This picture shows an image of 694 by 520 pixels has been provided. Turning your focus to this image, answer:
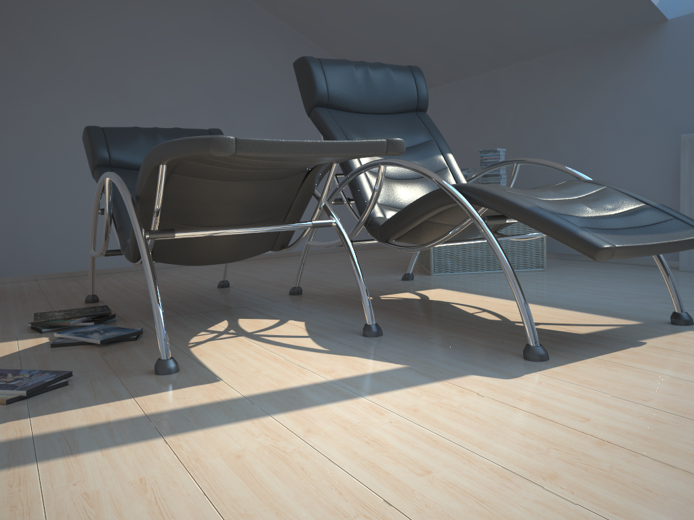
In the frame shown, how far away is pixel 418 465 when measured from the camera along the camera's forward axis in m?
1.15

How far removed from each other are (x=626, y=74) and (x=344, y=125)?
82.5 inches

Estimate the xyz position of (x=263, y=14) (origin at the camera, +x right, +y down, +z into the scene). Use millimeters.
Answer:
(-740, -2190, 5358)

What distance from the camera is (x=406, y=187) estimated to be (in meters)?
2.94

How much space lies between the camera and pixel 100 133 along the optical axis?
309cm

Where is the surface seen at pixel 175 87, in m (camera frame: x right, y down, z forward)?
(-1.43, -1.44, 5.01)

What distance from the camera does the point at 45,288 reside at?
13.3ft

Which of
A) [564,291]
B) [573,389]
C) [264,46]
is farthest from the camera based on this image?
[264,46]

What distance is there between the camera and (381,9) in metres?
4.67

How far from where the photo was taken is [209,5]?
5.11m

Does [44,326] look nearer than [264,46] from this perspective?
Yes

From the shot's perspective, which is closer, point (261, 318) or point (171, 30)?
point (261, 318)

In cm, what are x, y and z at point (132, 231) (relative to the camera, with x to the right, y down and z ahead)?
(-83, -11, 231)

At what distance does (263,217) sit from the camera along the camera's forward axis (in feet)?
8.14

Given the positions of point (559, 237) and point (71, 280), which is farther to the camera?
point (71, 280)

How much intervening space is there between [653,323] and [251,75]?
4130mm

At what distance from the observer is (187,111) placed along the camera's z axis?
507 cm

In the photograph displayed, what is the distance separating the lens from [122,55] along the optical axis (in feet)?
15.7

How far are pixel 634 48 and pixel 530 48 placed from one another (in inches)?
31.4

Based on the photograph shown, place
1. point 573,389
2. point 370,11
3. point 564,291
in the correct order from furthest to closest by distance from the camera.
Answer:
point 370,11 > point 564,291 > point 573,389

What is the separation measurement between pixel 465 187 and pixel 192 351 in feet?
3.67

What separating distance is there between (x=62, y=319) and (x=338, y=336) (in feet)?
4.11

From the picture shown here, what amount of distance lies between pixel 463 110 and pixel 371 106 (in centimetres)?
230
